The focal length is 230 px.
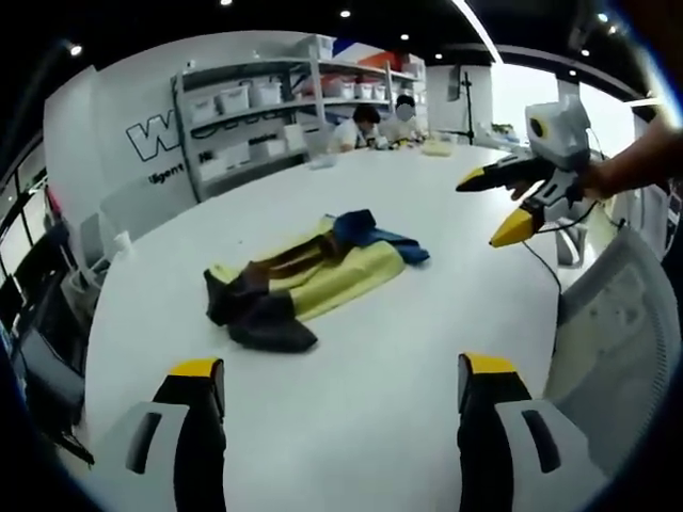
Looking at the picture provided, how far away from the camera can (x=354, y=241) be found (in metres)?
0.384

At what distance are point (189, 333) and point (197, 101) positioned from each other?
211.5 centimetres

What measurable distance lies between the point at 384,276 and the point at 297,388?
7.80 inches

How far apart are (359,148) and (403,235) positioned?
4.599ft

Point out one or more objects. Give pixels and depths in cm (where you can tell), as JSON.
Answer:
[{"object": "crumpled garment", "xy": [310, 277]}, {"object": "white table", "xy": [384, 427], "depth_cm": 15.8}, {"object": "thin cable", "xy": [550, 269]}, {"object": "grey mesh chair", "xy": [618, 321]}]

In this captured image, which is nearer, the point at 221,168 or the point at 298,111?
the point at 221,168

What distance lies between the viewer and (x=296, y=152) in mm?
2206

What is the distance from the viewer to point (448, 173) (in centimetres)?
78.9

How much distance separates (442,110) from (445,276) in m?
5.221

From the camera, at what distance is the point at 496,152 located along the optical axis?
52.78 inches

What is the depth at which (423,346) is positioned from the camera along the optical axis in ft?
0.743

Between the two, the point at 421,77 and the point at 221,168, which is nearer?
the point at 221,168

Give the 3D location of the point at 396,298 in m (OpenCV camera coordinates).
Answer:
(0.067, 0.056, 0.295)

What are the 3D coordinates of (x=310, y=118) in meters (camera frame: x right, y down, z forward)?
(-0.508, -1.935, 2.759)

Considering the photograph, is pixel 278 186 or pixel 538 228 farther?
pixel 278 186

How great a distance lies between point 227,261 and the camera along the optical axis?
0.415 m

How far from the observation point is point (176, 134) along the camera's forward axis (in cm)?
166.0

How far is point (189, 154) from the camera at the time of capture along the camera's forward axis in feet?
4.833
